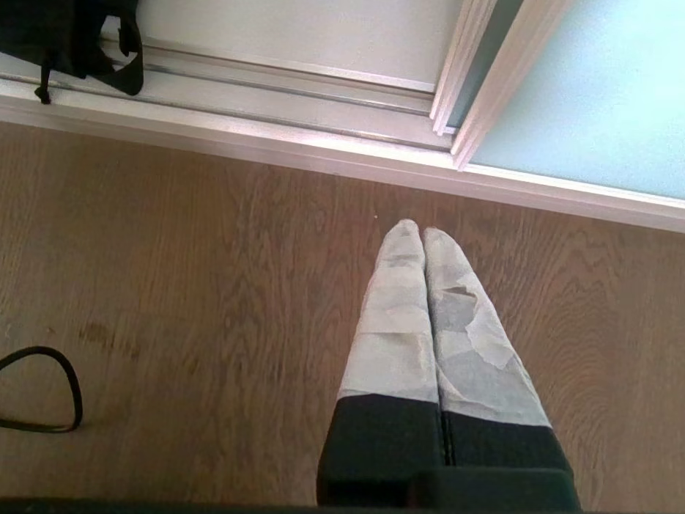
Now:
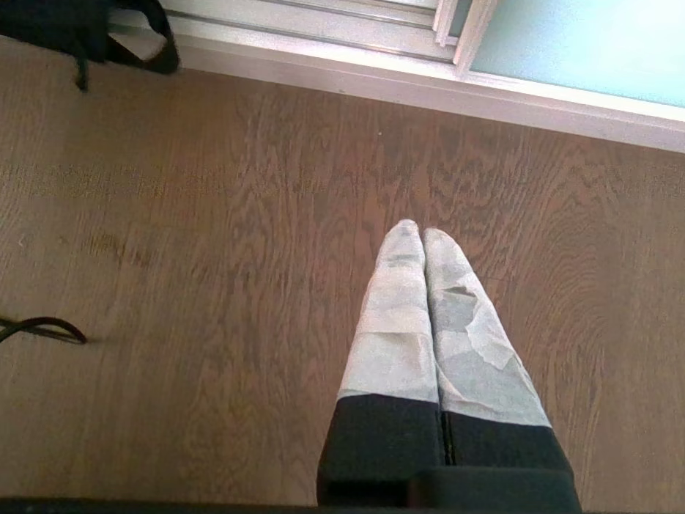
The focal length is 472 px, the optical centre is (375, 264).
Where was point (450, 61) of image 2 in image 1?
[448, 150]
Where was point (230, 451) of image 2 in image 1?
out of view
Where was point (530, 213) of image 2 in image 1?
[530, 299]
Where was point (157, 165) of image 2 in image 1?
[147, 251]
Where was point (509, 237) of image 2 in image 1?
[508, 324]
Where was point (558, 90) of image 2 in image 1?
[560, 181]
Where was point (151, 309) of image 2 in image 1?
[140, 403]
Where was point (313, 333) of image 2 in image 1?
[306, 427]
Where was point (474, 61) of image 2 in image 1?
[474, 154]
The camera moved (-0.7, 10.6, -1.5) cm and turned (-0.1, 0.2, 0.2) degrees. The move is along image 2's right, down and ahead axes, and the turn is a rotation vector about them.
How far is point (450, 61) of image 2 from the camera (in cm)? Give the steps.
In image 1: (448, 150)
Lens distortion: small
Without the rotation = (448, 150) rotated by (0.1, -0.2, -0.2) degrees = (446, 149)
Parallax in y = 149 - 61 = 88 px
Pixels from centre = 149 - 264 = -115 px
Depth = (focal length * move down - pixels from centre * move ahead) / parallax = (472 * 10.6 - (-115) * (-1.5)) / 88 = (5003.2 - 172.5) / 88 = 4830.7 / 88 = 54.9 cm
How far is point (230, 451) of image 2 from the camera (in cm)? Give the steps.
In image 1: out of view, so can't triangulate
Depth ~ 53.4 cm
